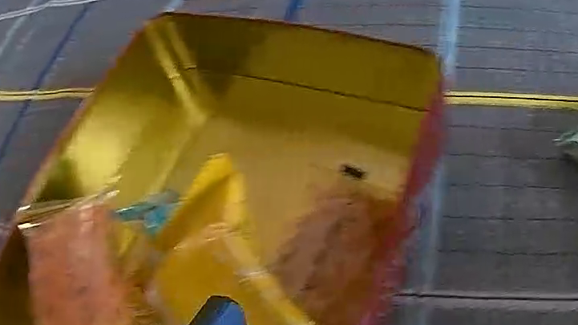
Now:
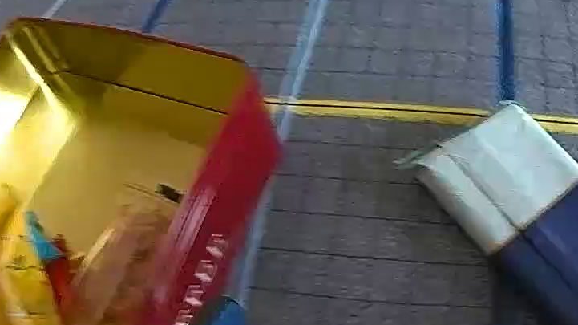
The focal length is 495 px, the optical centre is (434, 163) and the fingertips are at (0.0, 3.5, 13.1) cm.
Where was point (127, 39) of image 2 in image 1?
[302, 33]
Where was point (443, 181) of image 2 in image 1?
out of view
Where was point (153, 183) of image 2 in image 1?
[334, 163]
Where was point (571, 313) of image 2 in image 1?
out of view
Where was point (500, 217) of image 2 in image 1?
out of view
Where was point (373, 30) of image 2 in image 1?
[502, 33]
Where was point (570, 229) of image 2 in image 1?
out of view
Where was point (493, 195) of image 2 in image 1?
out of view
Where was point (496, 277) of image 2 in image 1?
out of view
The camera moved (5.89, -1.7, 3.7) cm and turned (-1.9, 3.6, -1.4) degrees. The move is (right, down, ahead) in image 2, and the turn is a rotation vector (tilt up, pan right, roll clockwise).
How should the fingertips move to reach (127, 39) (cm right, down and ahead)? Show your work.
Same point in image 1: (302, 33)
Lens distortion: too large to triangulate
Depth ≈ 18.1 cm
Right of the camera ≈ -13.4 cm
Down from the camera ≈ -5.4 cm
Offset = (right, down, depth) - fingertips = (-13.4, -5.4, 18.1) - (0.0, 3.5, 13.1) = (-13.4, -8.9, 5.0) cm
Would the fingertips close on that exact spot? no
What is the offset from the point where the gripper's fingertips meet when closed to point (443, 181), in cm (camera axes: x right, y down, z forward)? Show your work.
Same point in image 1: out of view, so can't triangulate
Depth ≈ 19.0 cm
Right of the camera = (x - centre x) · depth / focal length = (443 - 434) · 19.0 / 495 = 0.3 cm
Down from the camera = (y - centre y) · depth / focal length = (181 - 163) · 19.0 / 495 = 0.7 cm
Offset = (right, down, depth) - fingertips = (0.3, 0.7, 19.0) - (0.0, 3.5, 13.1) = (0.3, -2.8, 5.9) cm
Would the fingertips close on that exact spot? no
